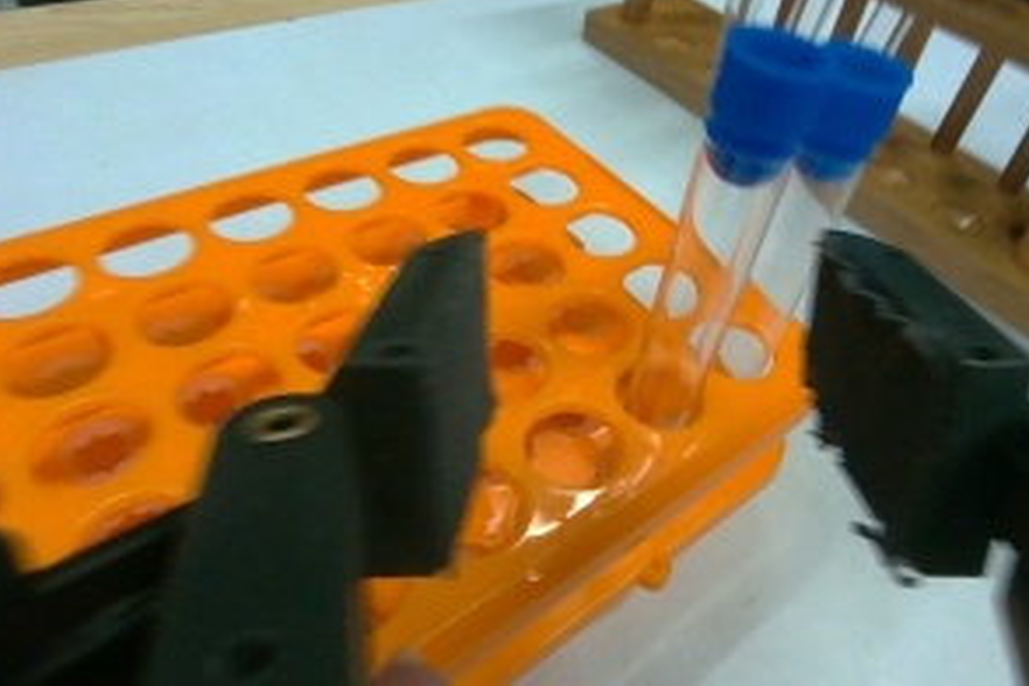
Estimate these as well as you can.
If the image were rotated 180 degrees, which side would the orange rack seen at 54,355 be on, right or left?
right

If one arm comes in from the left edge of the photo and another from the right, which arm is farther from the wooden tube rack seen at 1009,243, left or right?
left

